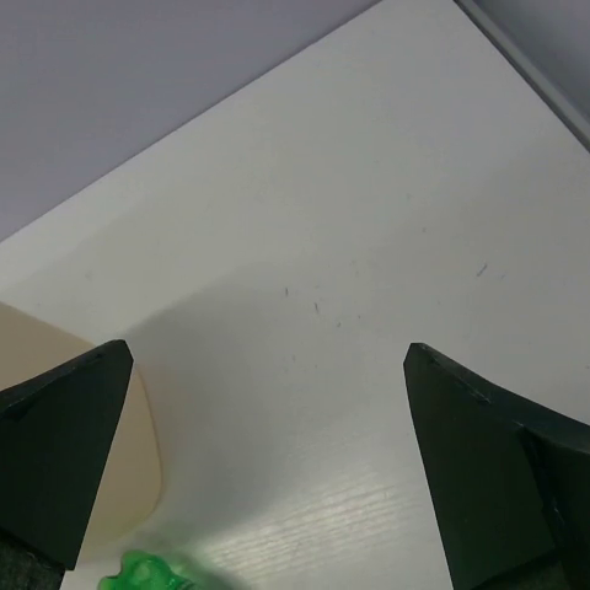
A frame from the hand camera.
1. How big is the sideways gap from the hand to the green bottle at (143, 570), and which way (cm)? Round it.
left by 11
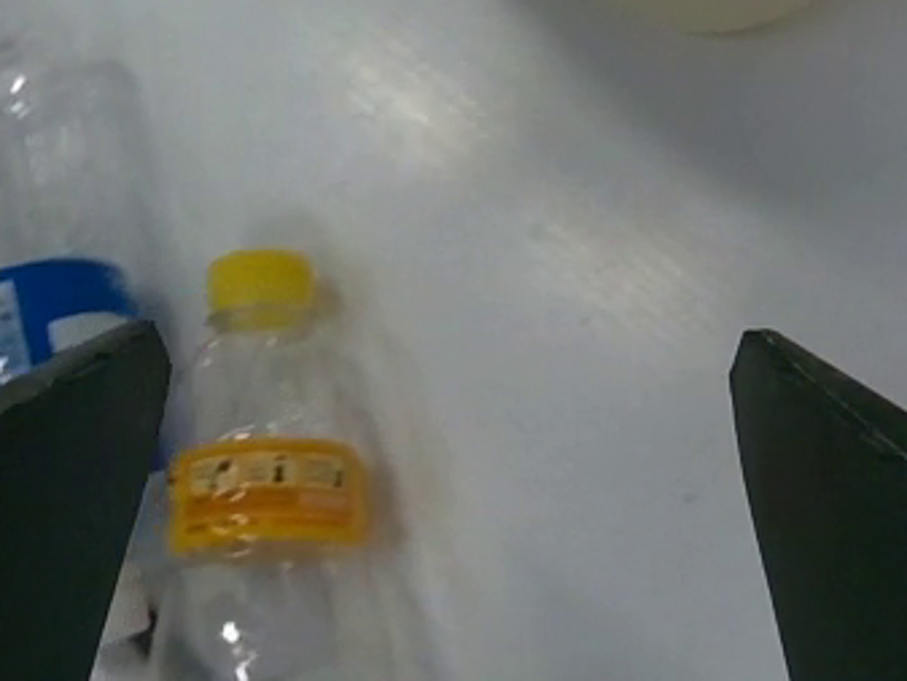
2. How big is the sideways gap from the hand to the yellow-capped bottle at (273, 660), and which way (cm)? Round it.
left by 6
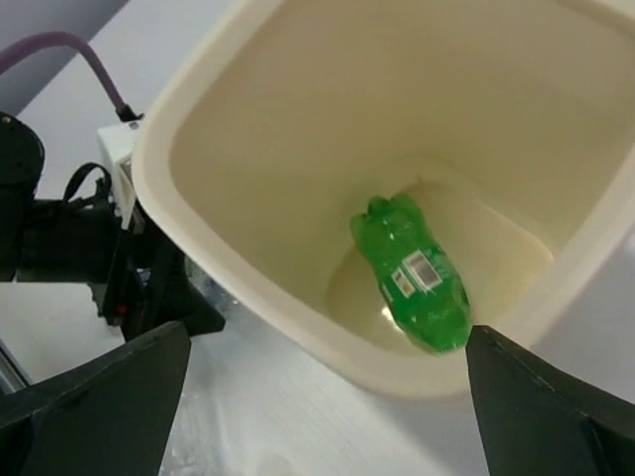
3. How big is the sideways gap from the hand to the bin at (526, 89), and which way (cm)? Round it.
right by 11
